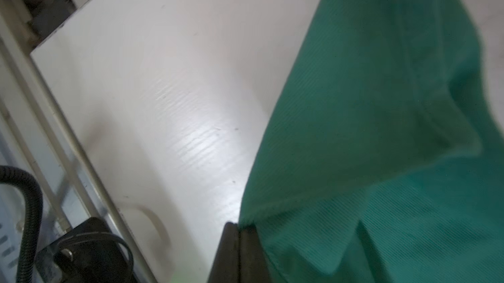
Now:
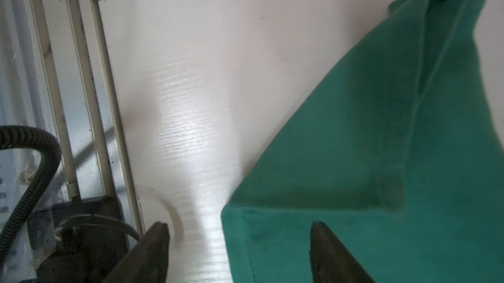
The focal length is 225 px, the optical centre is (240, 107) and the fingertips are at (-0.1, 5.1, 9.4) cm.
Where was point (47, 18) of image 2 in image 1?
out of view
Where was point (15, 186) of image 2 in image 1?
[17, 236]
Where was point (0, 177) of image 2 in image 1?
[5, 234]
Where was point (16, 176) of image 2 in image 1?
[15, 228]
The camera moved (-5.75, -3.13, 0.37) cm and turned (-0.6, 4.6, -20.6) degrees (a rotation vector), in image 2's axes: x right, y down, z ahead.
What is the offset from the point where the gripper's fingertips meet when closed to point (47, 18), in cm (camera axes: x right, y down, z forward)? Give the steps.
Same point in image 1: out of view, so can't triangulate
Estimated depth ≈ 17.3 cm
Right of the camera ≈ -14.9 cm
Down from the camera ≈ -6.4 cm
Offset = (right, down, depth) − fingertips = (-14.9, -6.4, 17.3) − (-0.1, 5.1, 9.4) = (-14.8, -11.5, 7.9) cm
Would the fingertips close on that exact spot? no
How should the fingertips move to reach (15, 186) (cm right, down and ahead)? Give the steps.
Same point in image 1: (17, 236)
Lens distortion: small
With the camera's turn undone = (17, 236) rotated by (0.6, -4.6, 20.6) degrees = (-56, 147)
Disparity in x = -56 − 15 = -71 px
Pixels from centre = -56 − 240 = -296 px
Depth = (focal length × move right − pixels from centre × move ahead) ÷ disparity = (225 × (-5.75) − (-296) × 0.37) ÷ (-71) = (-1293.75 − (-109.52)) ÷ (-71) = -1184.23 ÷ (-71) = 16.7 cm
Right of the camera ≈ -16.7 cm
Down from the camera ≈ 5.5 cm
Offset = (right, down, depth) − fingertips = (-16.7, 5.5, 16.7) − (-0.1, 5.1, 9.4) = (-16.6, 0.4, 7.3) cm
Would the fingertips close on that exact spot? no
